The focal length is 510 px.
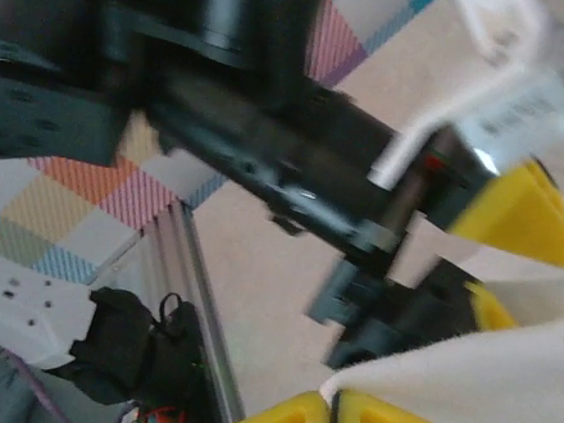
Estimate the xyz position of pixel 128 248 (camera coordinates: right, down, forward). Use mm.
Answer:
(-227, 55, 773)

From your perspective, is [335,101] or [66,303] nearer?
[335,101]

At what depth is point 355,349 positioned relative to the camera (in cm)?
17.5

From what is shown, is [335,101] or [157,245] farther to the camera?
[157,245]

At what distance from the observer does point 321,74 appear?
0.725 meters

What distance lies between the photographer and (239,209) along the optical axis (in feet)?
2.140

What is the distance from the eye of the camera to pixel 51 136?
0.634 ft

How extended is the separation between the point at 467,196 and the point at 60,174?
0.624m

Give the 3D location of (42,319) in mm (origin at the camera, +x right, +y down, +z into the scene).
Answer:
(-184, 84, 401)

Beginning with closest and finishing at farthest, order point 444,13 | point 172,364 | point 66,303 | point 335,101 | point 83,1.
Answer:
1. point 83,1
2. point 335,101
3. point 66,303
4. point 172,364
5. point 444,13

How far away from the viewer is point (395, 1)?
69.6cm

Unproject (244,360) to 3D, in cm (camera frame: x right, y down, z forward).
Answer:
(-3.7, 14.8, 49.9)

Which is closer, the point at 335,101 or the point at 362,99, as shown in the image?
the point at 335,101

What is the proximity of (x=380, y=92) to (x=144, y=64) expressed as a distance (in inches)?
18.13

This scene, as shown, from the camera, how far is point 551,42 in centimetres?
13.3

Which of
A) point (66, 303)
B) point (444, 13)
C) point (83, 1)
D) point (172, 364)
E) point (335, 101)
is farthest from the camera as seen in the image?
point (444, 13)

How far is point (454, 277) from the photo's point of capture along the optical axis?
0.158 meters

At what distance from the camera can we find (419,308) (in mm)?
154

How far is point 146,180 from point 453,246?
1.551ft

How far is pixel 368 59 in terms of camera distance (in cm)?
65.9

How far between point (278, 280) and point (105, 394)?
0.194 meters

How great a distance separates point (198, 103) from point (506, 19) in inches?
4.26

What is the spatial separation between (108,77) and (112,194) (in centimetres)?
58.8
